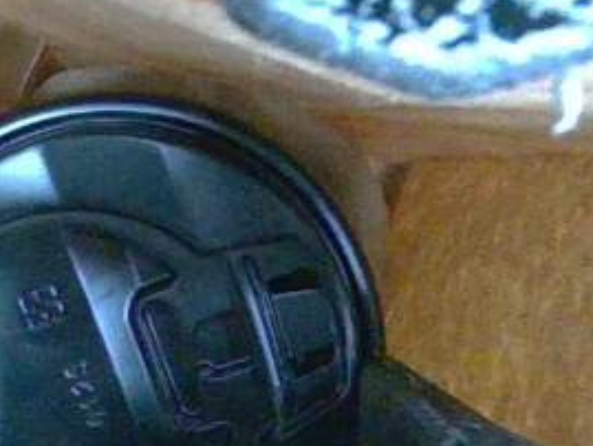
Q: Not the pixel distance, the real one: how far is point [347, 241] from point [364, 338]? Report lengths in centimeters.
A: 1.5
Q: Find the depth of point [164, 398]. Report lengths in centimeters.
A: 14.1
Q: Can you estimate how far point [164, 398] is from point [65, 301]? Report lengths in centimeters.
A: 2.1
